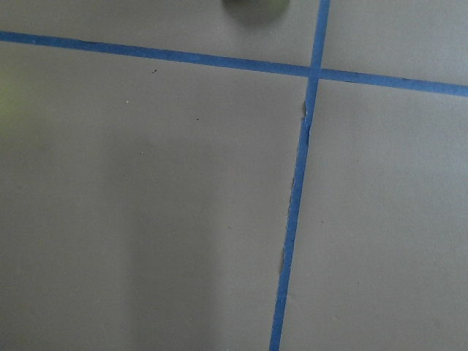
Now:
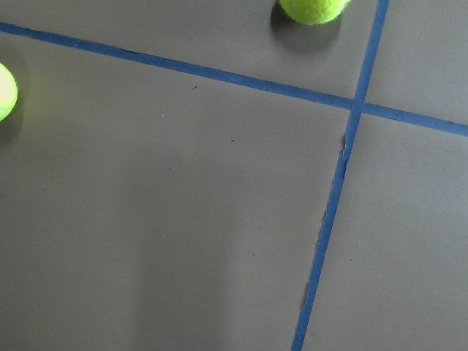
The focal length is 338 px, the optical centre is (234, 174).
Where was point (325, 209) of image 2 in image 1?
[293, 176]
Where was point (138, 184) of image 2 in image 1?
[111, 171]
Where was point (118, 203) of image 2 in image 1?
[94, 192]
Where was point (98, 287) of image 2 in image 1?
[85, 274]
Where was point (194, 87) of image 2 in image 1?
[155, 70]
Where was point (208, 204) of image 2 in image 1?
[181, 183]
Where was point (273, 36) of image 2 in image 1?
[226, 11]
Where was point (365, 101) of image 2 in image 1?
[322, 67]
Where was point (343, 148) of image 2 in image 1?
[304, 116]
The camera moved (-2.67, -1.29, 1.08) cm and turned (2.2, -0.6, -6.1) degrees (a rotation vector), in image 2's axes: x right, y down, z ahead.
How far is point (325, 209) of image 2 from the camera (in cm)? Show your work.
In image 1: (293, 176)
Lens distortion: small
Corrected for the turn = (293, 176) rotated by (-2.2, 0.6, 6.1) degrees = (295, 195)
Parallax in x = 295 − 325 = -30 px
Pixels from centre = 295 − 234 = 61 px
Depth = (focal length × move right − pixels from centre × move ahead) / parallax = (338 × (-2.67) − 61 × 1.08) / (-30) = (-902.46 − 65.88) / (-30) = -968.34 / (-30) = 32.3 cm
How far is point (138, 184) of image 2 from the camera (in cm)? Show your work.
In image 1: (111, 171)
Lens distortion: small
Corrected for the turn = (111, 171) rotated by (-2.2, 0.6, 6.1) degrees = (115, 171)
Parallax in x = 115 − 138 = -23 px
Pixels from centre = 115 − 234 = -119 px
Depth = (focal length × move right − pixels from centre × move ahead) / parallax = (338 × (-2.67) − (-119) × 1.08) / (-23) = (-902.46 − (-128.52)) / (-23) = -773.94 / (-23) = 33.6 cm
